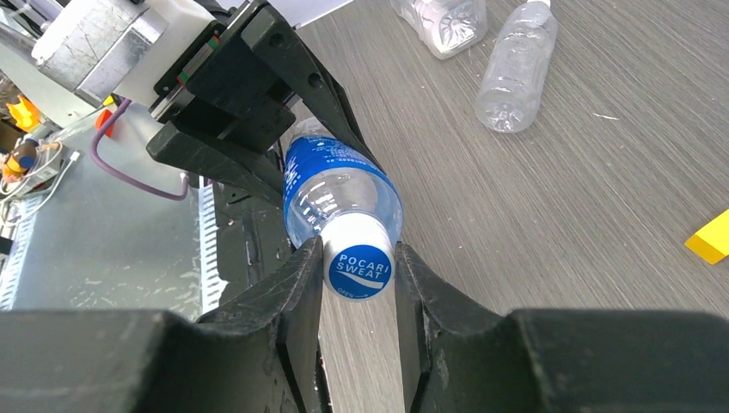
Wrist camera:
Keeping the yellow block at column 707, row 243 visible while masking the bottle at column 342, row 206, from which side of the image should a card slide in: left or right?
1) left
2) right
1) left

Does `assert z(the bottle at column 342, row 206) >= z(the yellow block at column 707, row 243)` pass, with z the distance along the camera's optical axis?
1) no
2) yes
1) no

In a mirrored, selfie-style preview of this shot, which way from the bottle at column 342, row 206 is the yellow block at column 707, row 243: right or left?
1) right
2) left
2) left

